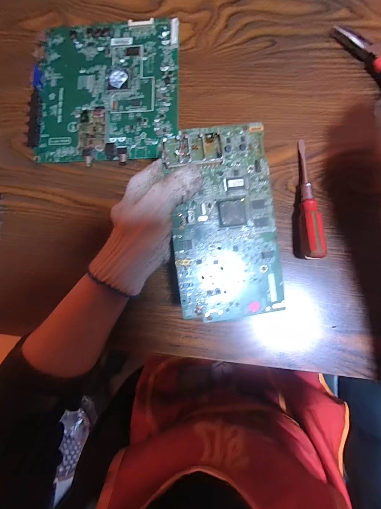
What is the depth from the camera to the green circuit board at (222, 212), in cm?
21.7
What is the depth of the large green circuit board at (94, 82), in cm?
27.7
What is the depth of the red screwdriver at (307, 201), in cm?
24.6
